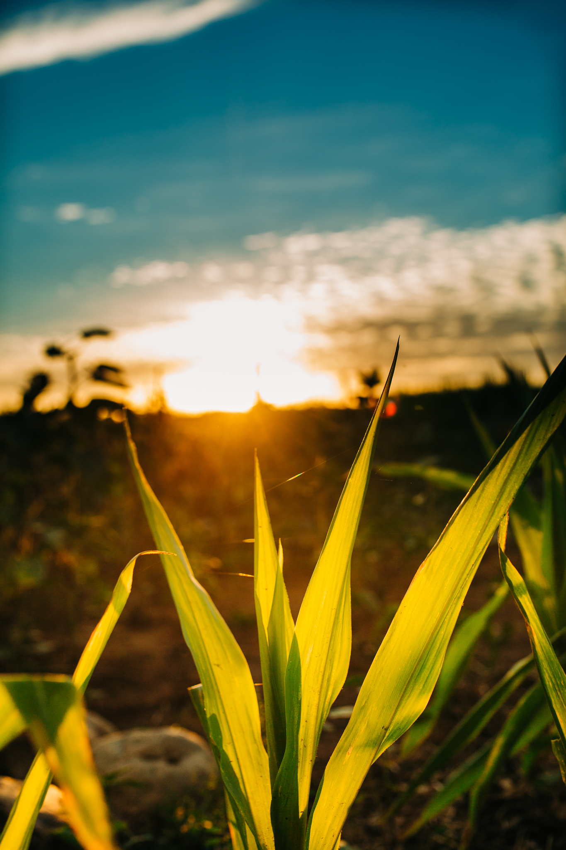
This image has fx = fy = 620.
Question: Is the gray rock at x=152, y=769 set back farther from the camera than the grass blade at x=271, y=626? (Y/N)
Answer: Y.

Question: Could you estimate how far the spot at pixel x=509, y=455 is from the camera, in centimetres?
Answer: Estimated at 38.8 centimetres.

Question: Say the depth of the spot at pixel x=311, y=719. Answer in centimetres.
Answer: Roughly 43.0 centimetres.

